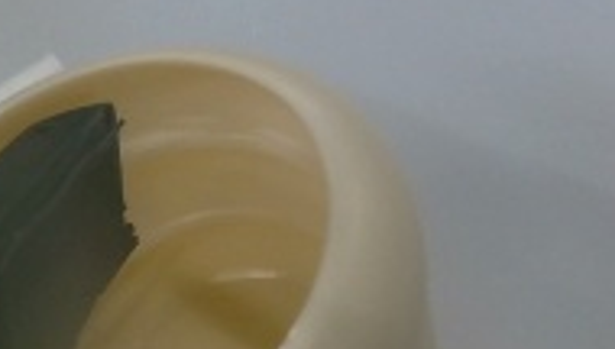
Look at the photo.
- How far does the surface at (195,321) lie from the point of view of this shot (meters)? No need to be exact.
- I'd estimate 0.21 meters.
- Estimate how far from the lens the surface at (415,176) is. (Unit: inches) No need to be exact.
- Looks like 9 inches.
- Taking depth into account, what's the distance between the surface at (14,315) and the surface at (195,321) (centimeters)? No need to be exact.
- It comes to 15 centimeters.
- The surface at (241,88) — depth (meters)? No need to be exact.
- Its depth is about 0.14 meters.
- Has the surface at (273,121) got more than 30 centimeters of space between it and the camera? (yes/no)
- No
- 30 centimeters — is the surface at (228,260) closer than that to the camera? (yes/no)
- Yes
